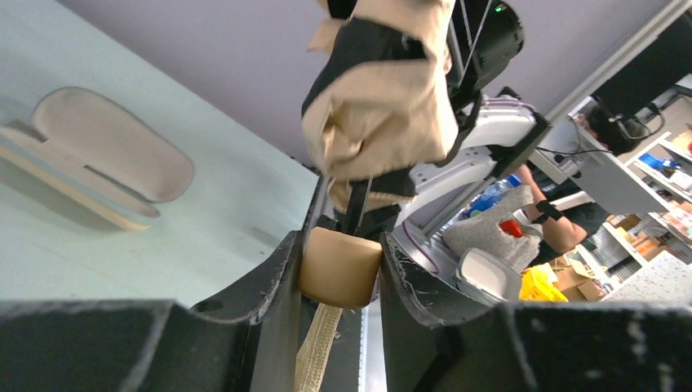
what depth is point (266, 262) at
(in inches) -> 4.3 inches
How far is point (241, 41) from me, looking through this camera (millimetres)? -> 674 millimetres
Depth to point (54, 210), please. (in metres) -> 0.357 metres
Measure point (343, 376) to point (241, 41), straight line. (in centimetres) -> 60.9 centimetres
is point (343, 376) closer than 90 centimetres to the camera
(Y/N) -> Y
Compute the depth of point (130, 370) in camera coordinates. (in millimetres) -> 34 millimetres
